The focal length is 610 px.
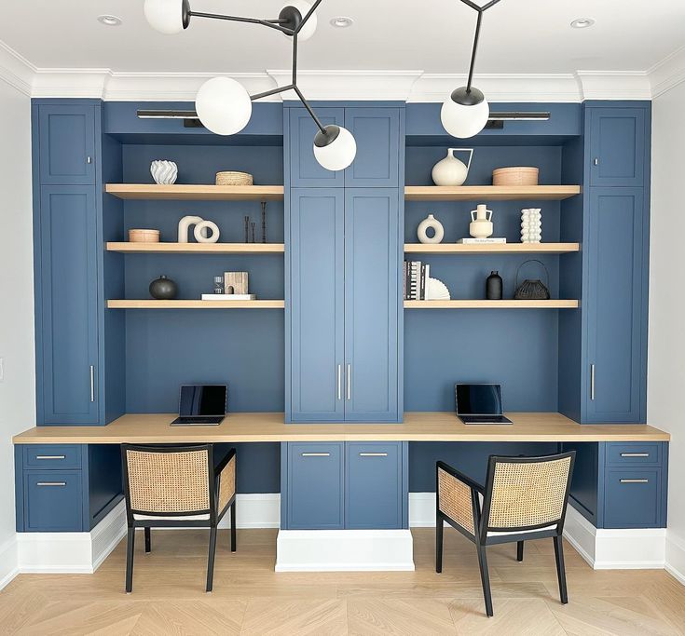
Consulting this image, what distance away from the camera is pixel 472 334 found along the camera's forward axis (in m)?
4.13

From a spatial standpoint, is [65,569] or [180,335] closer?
[65,569]

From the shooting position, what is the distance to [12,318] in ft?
11.2

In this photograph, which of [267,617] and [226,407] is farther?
[226,407]

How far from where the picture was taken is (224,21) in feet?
9.57

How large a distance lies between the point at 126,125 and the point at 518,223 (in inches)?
102

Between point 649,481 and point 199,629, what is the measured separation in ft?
8.50

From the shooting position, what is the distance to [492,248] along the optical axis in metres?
3.73

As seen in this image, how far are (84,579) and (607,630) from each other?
8.97ft

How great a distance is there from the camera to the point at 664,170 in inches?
139

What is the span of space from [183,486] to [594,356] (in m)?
2.52

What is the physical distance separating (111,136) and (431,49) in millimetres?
2011

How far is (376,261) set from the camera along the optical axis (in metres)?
3.65

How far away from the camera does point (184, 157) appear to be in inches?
160

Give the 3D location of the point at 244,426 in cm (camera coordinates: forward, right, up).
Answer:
(367, -59, -66)

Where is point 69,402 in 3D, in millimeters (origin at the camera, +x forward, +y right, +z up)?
(3666, -1653, -513)

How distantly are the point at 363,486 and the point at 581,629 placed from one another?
130 centimetres

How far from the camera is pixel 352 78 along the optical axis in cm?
359

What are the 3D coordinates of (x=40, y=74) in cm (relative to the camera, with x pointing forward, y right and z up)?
(354, -177, 142)

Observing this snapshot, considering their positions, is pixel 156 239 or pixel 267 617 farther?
pixel 156 239

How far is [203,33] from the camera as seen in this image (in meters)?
3.04
